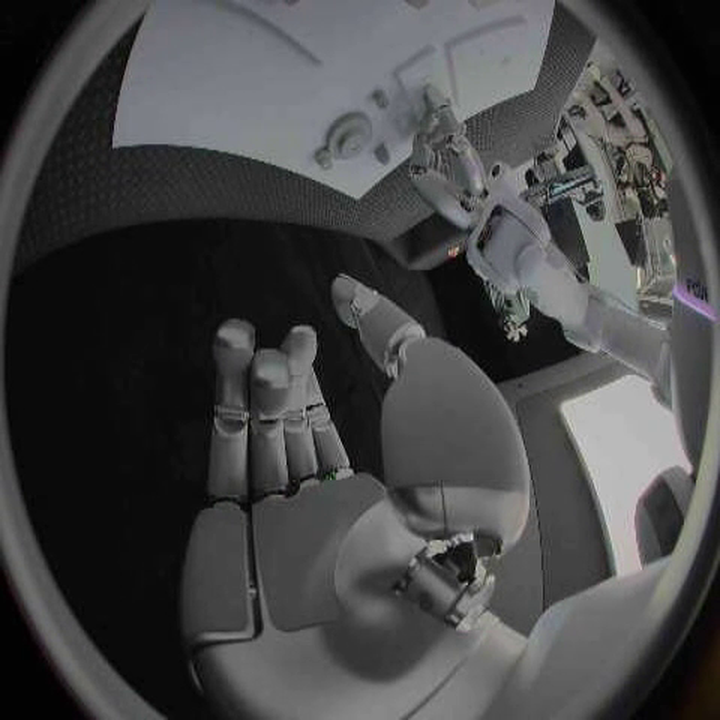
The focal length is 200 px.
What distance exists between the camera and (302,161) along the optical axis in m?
0.213

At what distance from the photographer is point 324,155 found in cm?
20.9

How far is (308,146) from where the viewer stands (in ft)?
0.637

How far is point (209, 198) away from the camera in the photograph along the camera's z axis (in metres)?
0.182

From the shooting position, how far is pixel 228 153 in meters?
0.146

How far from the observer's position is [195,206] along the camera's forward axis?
0.581ft
